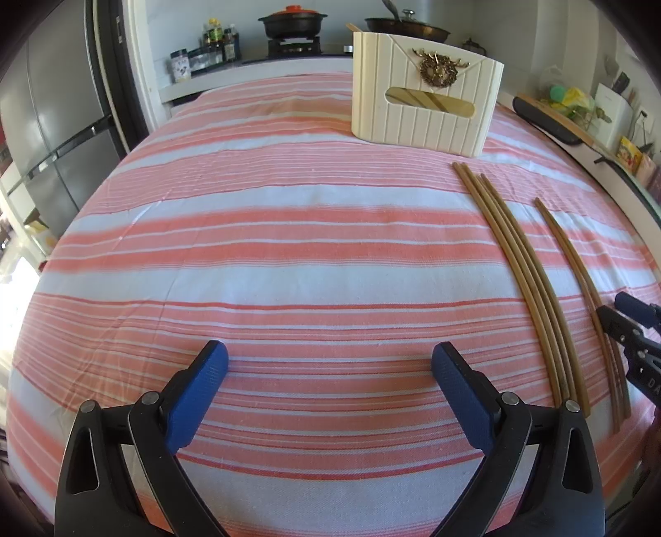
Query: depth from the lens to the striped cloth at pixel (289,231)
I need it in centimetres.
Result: Somewhere near 16.1 centimetres.
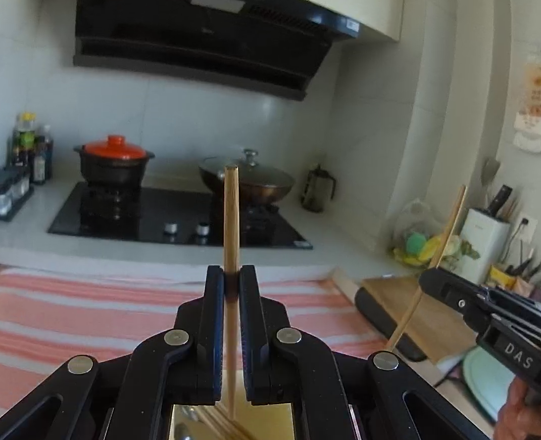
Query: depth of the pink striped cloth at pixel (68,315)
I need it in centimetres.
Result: Somewhere near 48.8 centimetres.
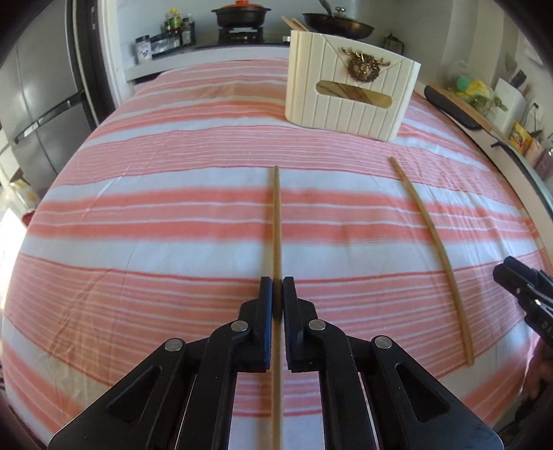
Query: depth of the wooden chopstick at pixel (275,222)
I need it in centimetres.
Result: Somewhere near 15.5 centimetres.
